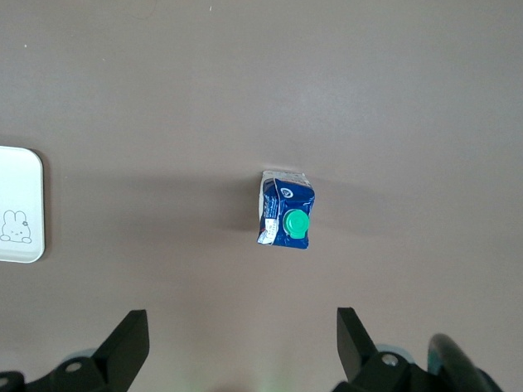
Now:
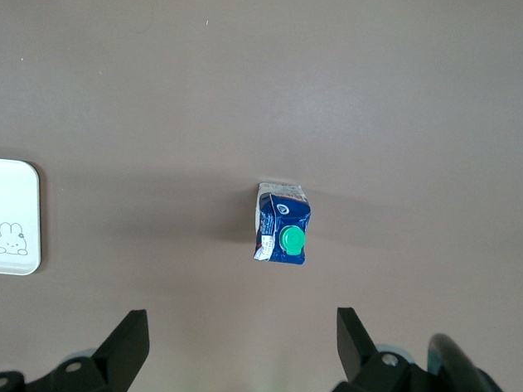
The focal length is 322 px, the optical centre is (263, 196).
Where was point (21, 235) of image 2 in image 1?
[25, 223]
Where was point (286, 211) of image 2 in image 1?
[290, 195]
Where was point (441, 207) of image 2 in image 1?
[446, 196]
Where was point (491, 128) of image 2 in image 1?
[497, 115]
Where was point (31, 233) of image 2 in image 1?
[35, 221]
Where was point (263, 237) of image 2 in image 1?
[267, 220]
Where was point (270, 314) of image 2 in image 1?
[273, 303]
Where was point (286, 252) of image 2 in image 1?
[290, 235]
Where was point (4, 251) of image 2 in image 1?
[8, 239]
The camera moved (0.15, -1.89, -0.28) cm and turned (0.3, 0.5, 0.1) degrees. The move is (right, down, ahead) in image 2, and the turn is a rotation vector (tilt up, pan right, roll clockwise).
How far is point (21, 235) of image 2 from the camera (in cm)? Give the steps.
Same point in image 1: (25, 223)
Lens distortion: small
Corrected for the turn = (25, 223) rotated by (-0.3, -0.5, -0.1) degrees = (21, 225)
Parallax in y = 225 - 235 = -10 px
Pixels from centre = 225 - 196 = 29 px
Depth = (focal length * move down - pixels from centre * move ahead) / parallax = (322 * (-1.89) - 29 * (-0.28)) / (-10) = (-608.58 - (-8.12)) / (-10) = -600.46 / (-10) = 60.0 cm
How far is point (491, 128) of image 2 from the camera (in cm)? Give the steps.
Same point in image 1: (497, 115)
Lens distortion: small
Corrected for the turn = (497, 115) rotated by (-0.3, -0.5, -0.1) degrees = (492, 117)
Parallax in y = 117 - 128 = -11 px
Pixels from centre = 117 - 196 = -79 px
Depth = (focal length * move down - pixels from centre * move ahead) / parallax = (322 * (-1.89) - (-79) * (-0.28)) / (-11) = (-608.58 - 22.12) / (-11) = -630.7 / (-11) = 57.3 cm
